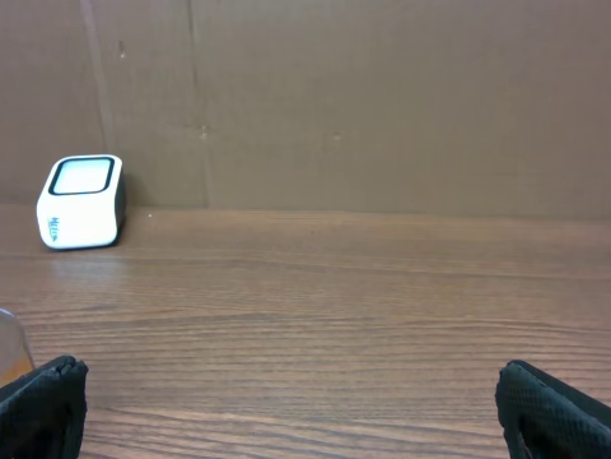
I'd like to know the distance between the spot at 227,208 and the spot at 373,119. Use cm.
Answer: about 25.7 cm
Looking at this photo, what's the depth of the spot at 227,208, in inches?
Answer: about 25.3 in
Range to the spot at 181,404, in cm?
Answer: about 30.6 cm
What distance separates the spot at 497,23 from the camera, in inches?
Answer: about 20.4 in
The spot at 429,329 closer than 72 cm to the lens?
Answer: yep
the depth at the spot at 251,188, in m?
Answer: about 0.630 m
